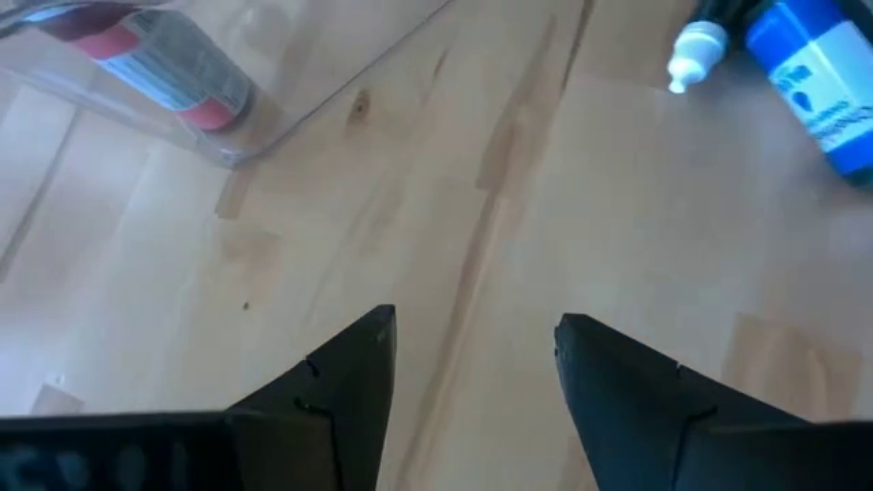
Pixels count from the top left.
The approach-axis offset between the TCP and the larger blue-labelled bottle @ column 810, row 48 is 2.8in.
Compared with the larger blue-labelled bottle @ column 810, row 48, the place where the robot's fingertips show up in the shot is lower.
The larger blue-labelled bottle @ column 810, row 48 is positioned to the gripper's right.
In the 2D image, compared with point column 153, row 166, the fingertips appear lower.
